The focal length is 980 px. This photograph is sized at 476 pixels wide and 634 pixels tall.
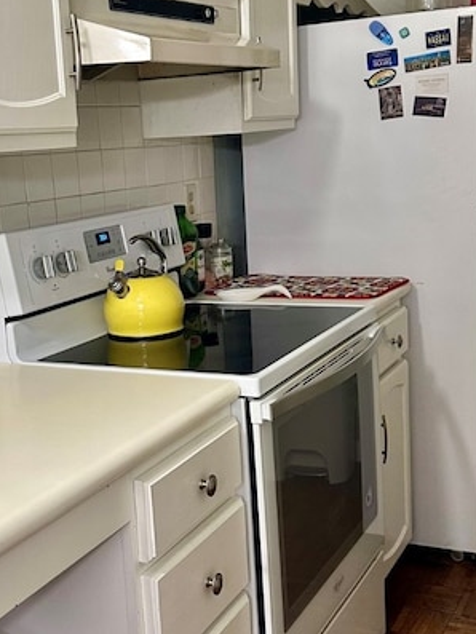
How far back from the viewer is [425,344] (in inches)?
110

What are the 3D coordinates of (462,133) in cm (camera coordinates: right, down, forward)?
(60, -49, 264)

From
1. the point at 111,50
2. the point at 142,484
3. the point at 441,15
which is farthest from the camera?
the point at 441,15

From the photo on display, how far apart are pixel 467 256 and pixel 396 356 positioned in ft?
1.12

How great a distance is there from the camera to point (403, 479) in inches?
107

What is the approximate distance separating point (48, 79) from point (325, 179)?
4.12 ft

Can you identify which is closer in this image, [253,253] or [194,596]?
[194,596]

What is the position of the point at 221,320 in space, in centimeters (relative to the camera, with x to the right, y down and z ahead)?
(-4, 1, 232)

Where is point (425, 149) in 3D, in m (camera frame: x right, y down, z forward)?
(0.51, -0.46, 2.69)

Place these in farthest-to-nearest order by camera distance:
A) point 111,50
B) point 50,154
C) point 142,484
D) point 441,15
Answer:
1. point 441,15
2. point 50,154
3. point 111,50
4. point 142,484

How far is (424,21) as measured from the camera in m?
2.62

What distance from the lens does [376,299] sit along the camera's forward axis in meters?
2.46

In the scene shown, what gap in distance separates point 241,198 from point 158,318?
107cm

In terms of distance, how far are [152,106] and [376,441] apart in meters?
1.04

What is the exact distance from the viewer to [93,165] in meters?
2.37

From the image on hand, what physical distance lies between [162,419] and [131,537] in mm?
195

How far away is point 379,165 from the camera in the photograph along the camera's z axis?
9.03 ft

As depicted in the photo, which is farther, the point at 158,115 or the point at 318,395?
the point at 158,115

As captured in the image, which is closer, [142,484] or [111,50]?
[142,484]

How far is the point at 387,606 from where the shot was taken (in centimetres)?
271

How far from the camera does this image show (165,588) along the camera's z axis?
1.52 metres

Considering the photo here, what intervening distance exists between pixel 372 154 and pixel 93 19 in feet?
3.69

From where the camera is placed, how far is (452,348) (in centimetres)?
277
